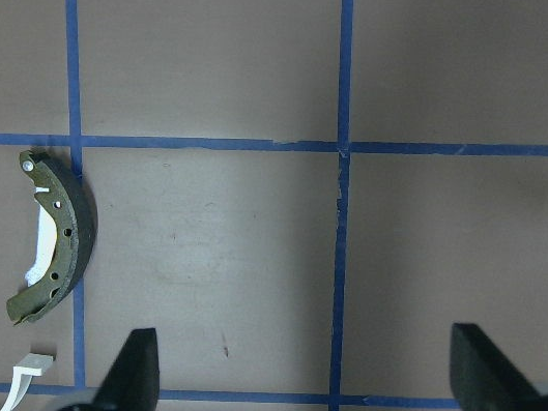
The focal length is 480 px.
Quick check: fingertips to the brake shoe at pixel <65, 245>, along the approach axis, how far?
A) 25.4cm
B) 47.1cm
A) 25.4cm
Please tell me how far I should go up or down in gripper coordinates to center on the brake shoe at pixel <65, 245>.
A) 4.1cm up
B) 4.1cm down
B) 4.1cm down
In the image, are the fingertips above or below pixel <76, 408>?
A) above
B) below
A) above
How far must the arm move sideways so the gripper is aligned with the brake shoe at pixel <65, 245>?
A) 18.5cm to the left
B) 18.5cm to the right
A) 18.5cm to the left
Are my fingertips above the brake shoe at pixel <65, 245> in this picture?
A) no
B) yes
A) no
